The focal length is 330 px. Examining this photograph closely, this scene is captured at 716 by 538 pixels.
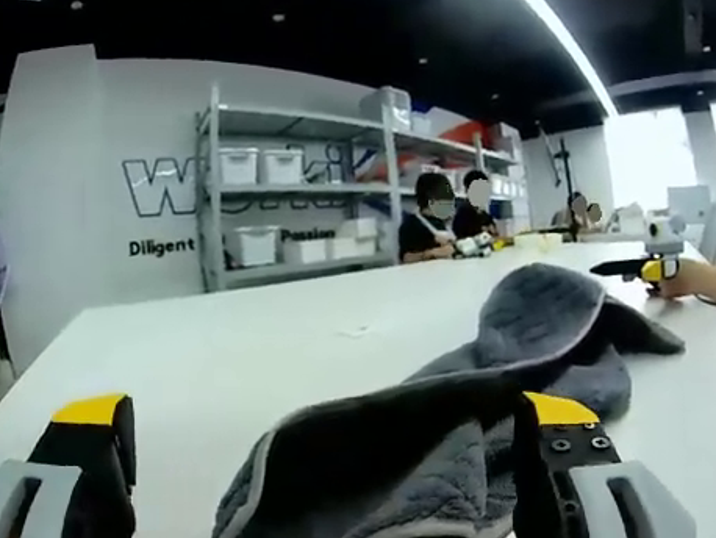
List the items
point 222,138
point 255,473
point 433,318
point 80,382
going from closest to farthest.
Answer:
point 255,473
point 80,382
point 433,318
point 222,138

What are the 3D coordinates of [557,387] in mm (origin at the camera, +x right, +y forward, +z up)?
(139, 189, -81)

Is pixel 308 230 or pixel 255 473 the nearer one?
pixel 255 473

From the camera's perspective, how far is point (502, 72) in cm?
333.9

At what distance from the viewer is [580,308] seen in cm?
25.5

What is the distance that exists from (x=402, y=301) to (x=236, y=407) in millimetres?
452

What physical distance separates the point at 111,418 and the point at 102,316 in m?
0.745

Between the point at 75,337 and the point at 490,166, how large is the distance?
5.103 m

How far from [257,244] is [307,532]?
2264mm

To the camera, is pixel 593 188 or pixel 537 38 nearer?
pixel 537 38

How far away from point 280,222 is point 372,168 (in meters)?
1.124

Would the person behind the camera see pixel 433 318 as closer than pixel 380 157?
Yes

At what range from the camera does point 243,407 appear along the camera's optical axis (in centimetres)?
25.8

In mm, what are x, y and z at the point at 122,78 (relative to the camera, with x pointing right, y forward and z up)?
(-1849, 1831, 1528)

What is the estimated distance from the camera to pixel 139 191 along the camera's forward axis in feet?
6.772

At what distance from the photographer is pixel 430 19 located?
2.320 metres

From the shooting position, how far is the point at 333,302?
704 millimetres

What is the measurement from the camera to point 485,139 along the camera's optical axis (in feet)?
16.017

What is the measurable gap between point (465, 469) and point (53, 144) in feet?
9.142

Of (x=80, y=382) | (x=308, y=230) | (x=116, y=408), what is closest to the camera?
(x=116, y=408)

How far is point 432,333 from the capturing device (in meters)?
0.435

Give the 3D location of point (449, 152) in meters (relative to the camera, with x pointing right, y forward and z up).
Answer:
(1.123, 3.714, 1.377)

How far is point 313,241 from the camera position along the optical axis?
243.8 centimetres
